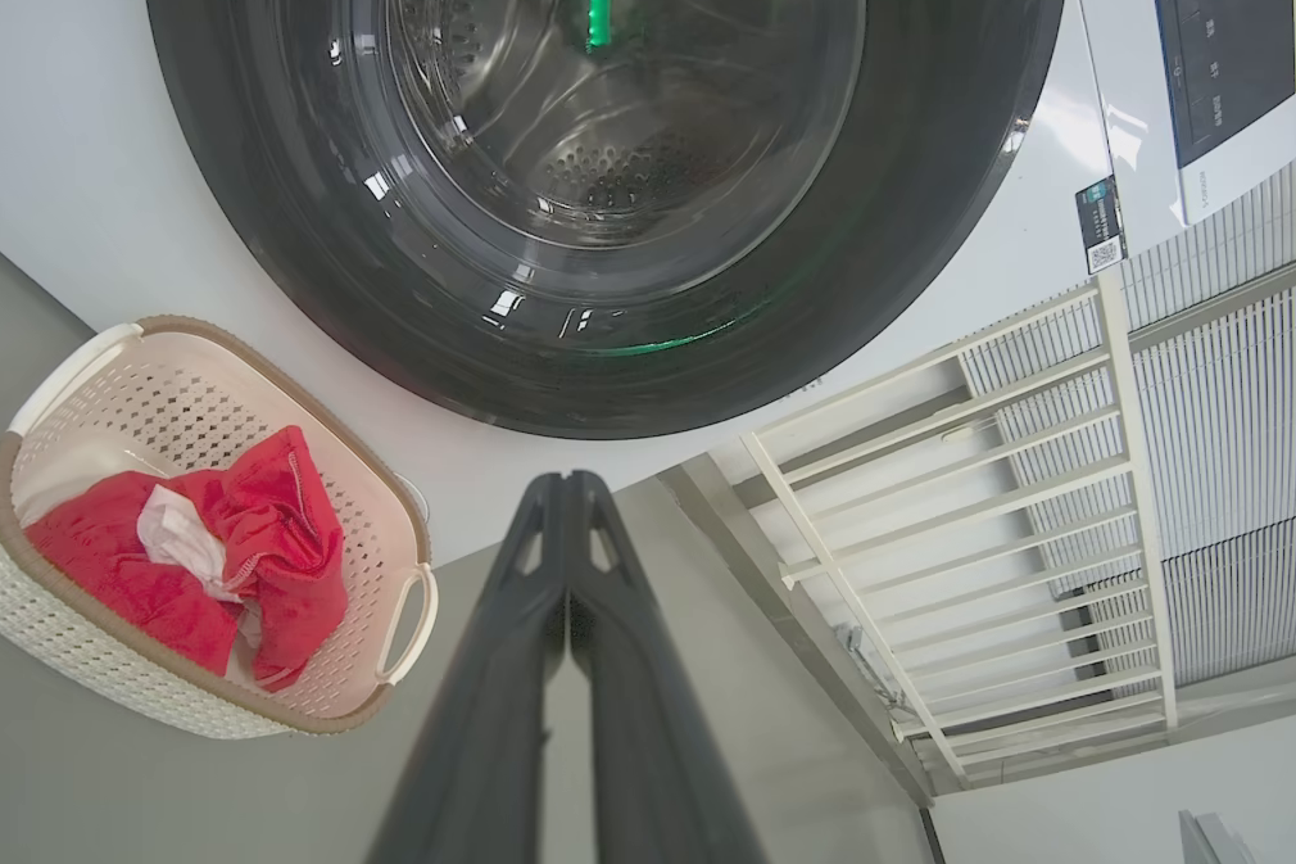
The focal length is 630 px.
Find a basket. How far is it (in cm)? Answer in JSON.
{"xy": [163, 397], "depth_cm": 47.4}
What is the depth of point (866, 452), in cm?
162.9
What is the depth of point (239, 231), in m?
0.398
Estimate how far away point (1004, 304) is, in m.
0.426
